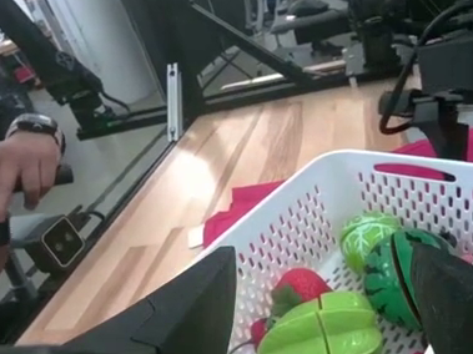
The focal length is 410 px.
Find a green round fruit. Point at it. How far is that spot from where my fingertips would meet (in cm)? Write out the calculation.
Where the fingertips would meet: pixel (325, 259), depth ≈ 10.9 cm
Green round fruit: pixel (388, 262), depth ≈ 25.8 cm
Ahead = object depth - fingertip depth = 25.8 - 10.9 = 14.9 cm
Right of the fingertips ≈ 5.4 cm
Down from the fingertips ≈ 2.7 cm
Total distance = sqrt(ahead^2 + right^2 + down^2) = sqrt(14.9^2 + 5.4^2 + 2.7^2) = 16.1 cm
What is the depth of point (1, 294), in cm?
42.3
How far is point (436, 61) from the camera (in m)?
0.277
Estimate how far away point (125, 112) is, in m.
0.876
